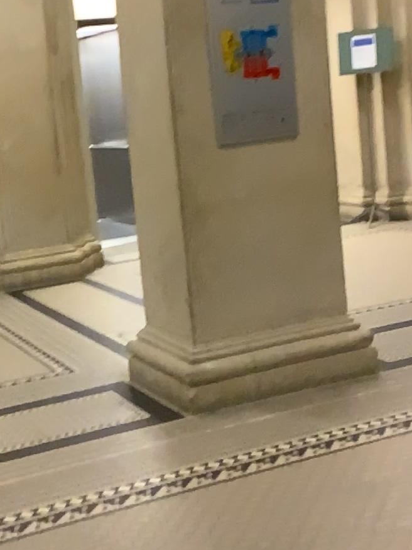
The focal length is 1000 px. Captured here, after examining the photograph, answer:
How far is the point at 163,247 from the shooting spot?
4.57 m

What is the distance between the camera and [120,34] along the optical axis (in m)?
4.61

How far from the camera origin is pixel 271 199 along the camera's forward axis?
4.65 meters

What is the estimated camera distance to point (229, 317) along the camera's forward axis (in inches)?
182

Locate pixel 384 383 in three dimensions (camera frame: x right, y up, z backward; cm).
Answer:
(81, -49, -472)

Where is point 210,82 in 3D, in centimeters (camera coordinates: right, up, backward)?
(2, 86, -442)

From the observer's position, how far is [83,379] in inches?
195

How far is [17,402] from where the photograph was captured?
475 centimetres

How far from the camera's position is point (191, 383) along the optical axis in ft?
15.0

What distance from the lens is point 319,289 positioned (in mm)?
4836

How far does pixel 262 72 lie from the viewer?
179 inches
